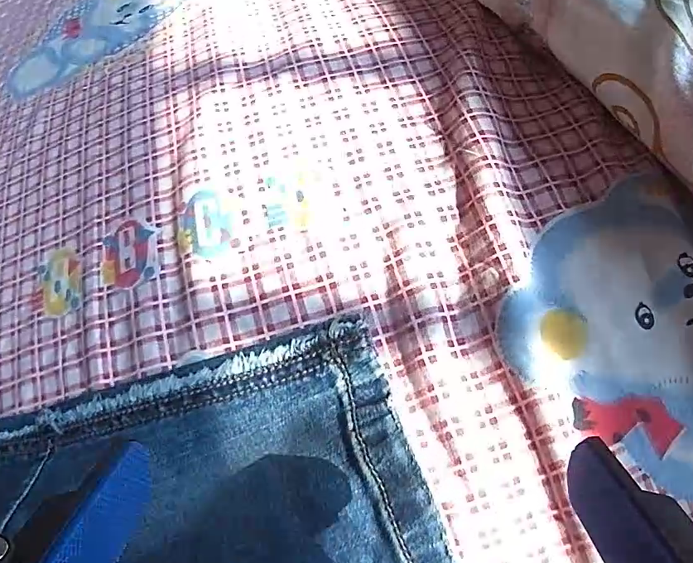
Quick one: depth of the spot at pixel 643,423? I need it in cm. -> approx. 17.7 centimeters
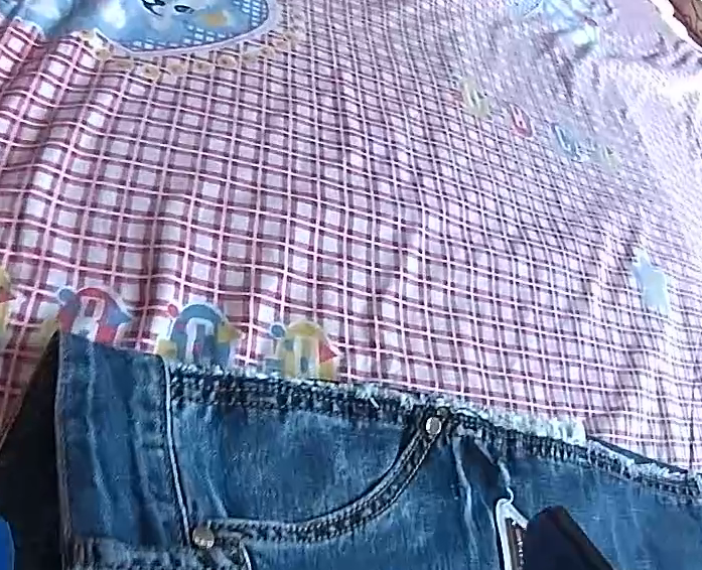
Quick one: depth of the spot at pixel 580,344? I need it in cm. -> approx. 35.8 centimeters
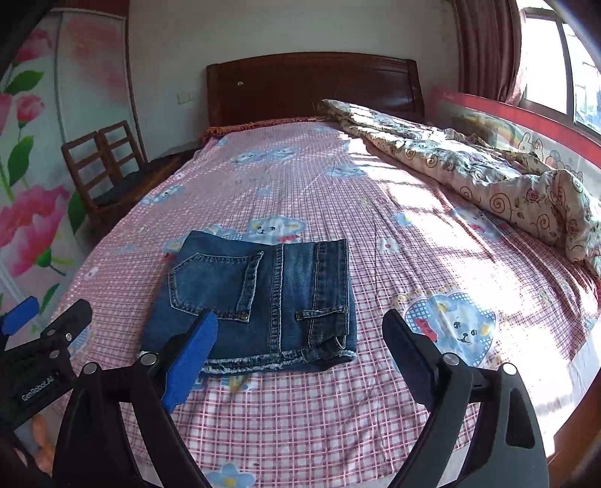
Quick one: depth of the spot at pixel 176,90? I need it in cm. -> approx. 139.6 centimeters
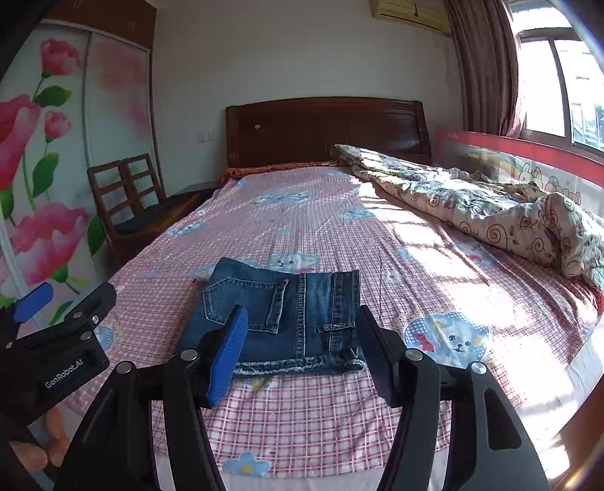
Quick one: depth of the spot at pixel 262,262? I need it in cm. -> approx. 53.8 centimeters
